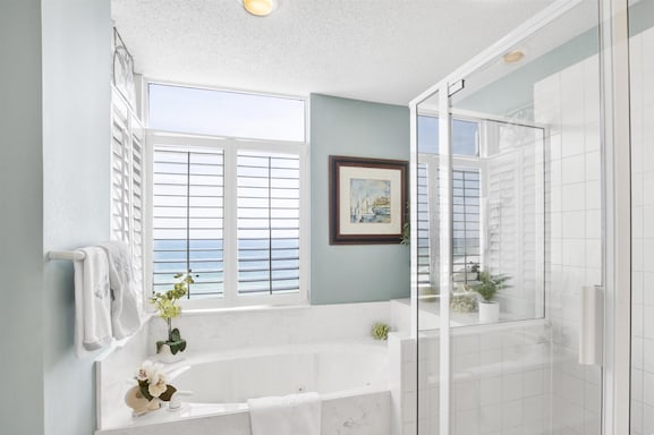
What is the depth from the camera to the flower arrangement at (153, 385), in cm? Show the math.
Edges: (143, 363), (169, 402)
Physical size across the view ≈ 22.5 cm
Size in pixels = √((169 - 143)² + (402 - 363)²) = 47 px
Focal length ≈ 380 px
Depth = focal length × physical size / size in pixels = 380 × 22.5 / 47 = 181.9 cm
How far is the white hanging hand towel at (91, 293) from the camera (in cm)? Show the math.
Edges: (91, 246), (94, 351)
Physical size across the view ≈ 37.3 cm
Size in pixels = √((94 - 91)² + (351 - 246)²) = 105 px
Depth = focal length × physical size / size in pixels = 380 × 37.3 / 105 = 135.0 cm
